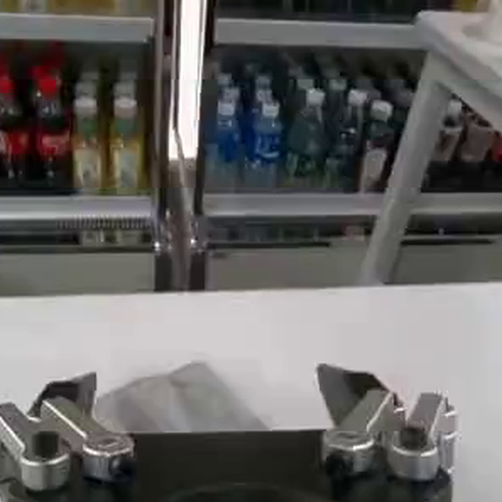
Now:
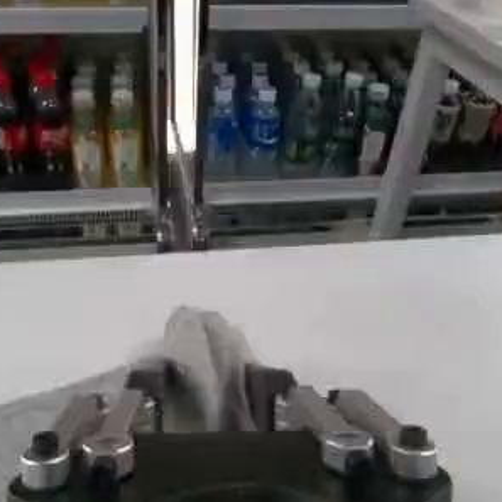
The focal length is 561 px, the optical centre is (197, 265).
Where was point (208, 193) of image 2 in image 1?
[208, 204]
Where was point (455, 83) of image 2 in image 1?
[458, 104]
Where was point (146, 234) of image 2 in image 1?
[144, 243]
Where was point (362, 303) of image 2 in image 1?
[357, 353]
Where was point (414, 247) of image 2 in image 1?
[415, 292]
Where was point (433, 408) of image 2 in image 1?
hidden
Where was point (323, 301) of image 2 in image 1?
[318, 351]
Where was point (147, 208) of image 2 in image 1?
[146, 217]
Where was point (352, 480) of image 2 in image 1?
on the gripper
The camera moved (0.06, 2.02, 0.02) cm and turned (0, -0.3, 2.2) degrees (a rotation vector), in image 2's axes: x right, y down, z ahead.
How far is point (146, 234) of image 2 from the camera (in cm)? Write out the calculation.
Match in image 1: (144, 243)
Lens distortion: small
Corrected for the turn = (144, 243) rotated by (0, 0.3, -2.2) degrees = (146, 245)
Shift in y = 245 - 234 = 11 px
Pixels from centre = 245 - 265 = -20 px
Depth = (focal length × move down - pixels from centre × move ahead) / shift = (561 × 2.02 - (-20) × 0.02) / 11 = (1133.22 - (-0.4)) / 11 = 1133.62 / 11 = 103.1 cm
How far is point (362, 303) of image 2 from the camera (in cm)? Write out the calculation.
Match in image 1: (357, 353)
Lens distortion: small
Corrected for the turn = (357, 353) rotated by (0, 0.3, -2.2) degrees = (363, 347)
Shift in y = 347 - 303 = 44 px
Pixels from centre = 347 - 265 = 82 px
Depth = (focal length × move down - pixels from centre × move ahead) / shift = (561 × 2.02 - 82 × 0.02) / 44 = (1133.22 - 1.64) / 44 = 1131.58 / 44 = 25.7 cm
